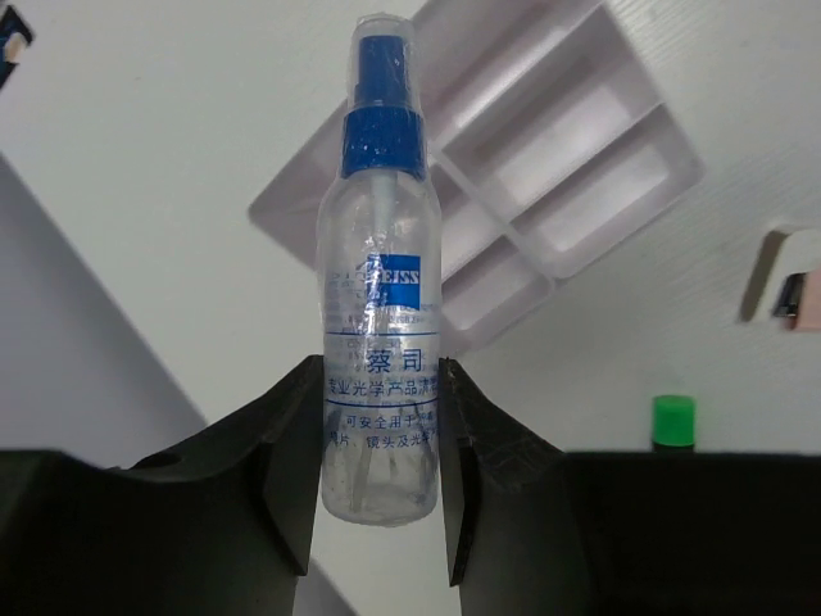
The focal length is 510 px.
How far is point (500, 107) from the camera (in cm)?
33.0
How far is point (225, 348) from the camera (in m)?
0.467
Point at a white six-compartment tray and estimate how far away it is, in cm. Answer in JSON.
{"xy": [559, 150], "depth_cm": 33.5}
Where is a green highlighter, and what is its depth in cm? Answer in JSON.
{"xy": [674, 411], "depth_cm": 35.3}
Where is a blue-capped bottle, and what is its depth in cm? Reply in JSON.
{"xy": [380, 214], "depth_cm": 12.8}
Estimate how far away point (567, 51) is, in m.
0.317
